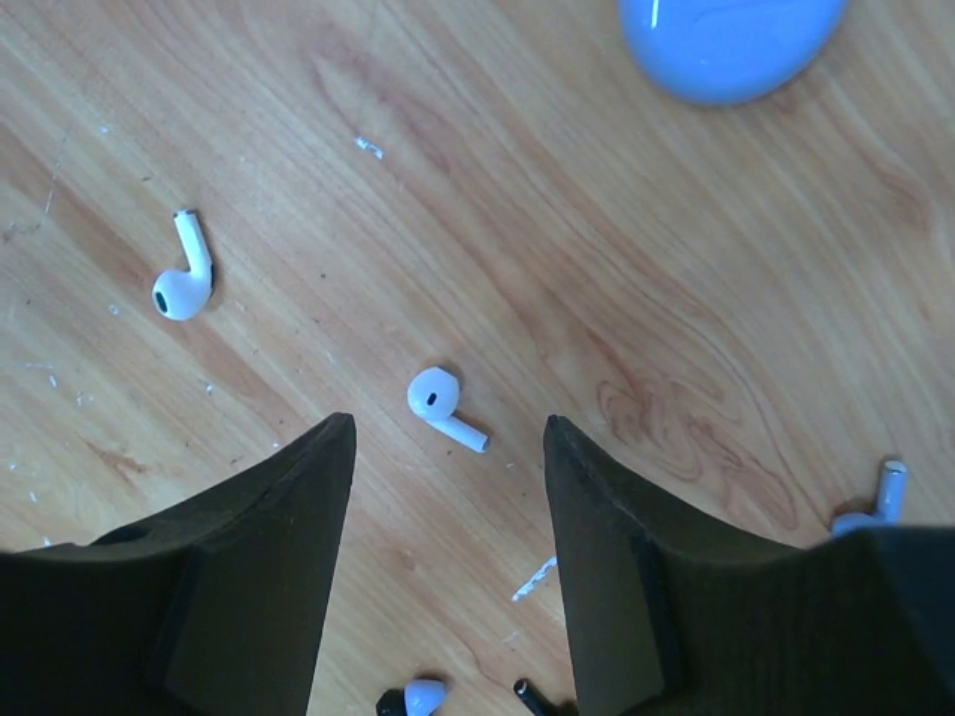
> If the gripper's fingertips are the origin and the axes are the camera's (x right, y down, z forward), what are the white earbud's coordinates in m?
(-0.003, -0.004, 0.031)
